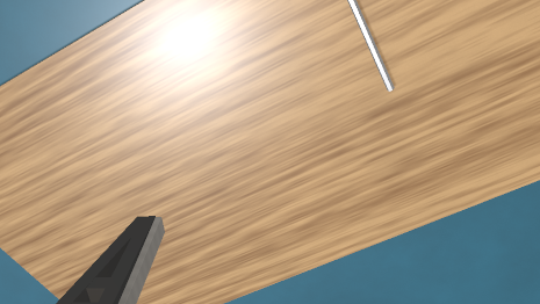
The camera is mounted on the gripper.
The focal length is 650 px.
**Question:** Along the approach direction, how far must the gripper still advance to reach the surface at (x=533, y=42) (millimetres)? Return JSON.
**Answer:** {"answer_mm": 242}

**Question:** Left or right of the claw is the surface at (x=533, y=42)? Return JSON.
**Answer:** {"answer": "right"}

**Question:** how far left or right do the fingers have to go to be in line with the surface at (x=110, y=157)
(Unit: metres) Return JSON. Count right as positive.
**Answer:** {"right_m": -0.167}

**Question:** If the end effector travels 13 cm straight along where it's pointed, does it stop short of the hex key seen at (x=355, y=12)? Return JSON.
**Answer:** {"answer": true}

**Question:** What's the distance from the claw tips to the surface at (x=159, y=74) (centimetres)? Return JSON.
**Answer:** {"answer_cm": 29.7}

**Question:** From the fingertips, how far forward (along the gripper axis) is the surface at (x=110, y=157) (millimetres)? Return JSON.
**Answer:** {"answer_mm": 258}

